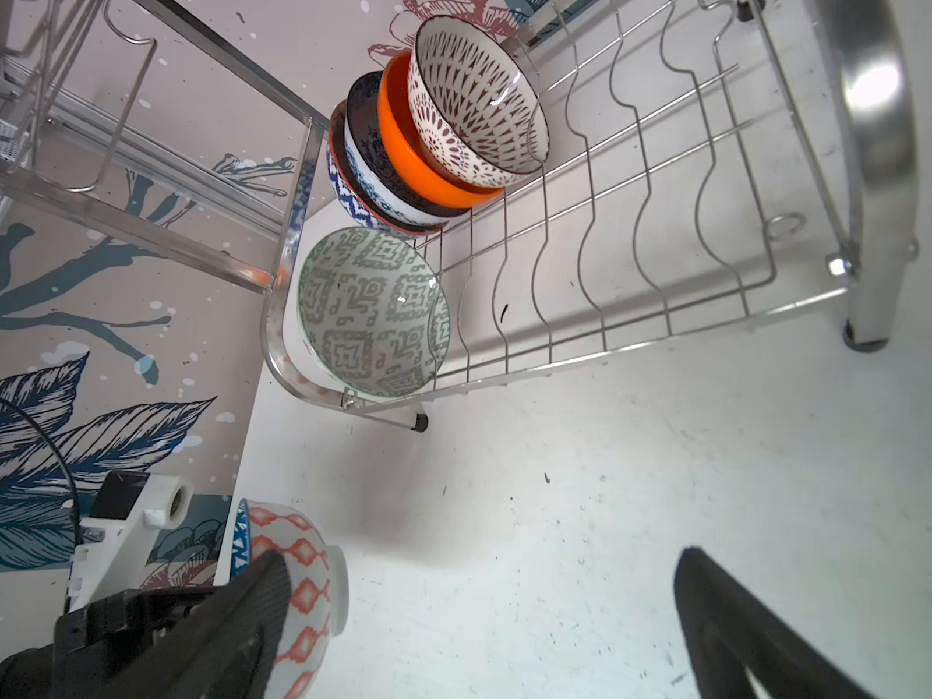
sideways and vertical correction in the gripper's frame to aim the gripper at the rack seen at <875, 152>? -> 4.0 in to the right, 3.3 in up
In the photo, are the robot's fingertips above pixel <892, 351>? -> No
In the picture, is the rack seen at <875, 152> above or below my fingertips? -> Above
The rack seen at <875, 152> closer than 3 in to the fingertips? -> No
